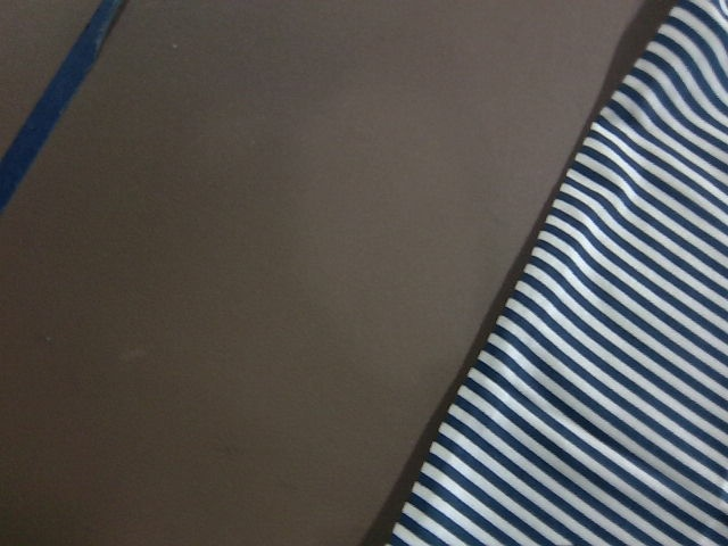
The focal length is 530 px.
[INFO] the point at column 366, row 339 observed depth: 0.172 m
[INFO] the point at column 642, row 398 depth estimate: 0.168 m
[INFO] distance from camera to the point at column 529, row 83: 0.185 m
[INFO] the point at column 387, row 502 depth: 0.164 m
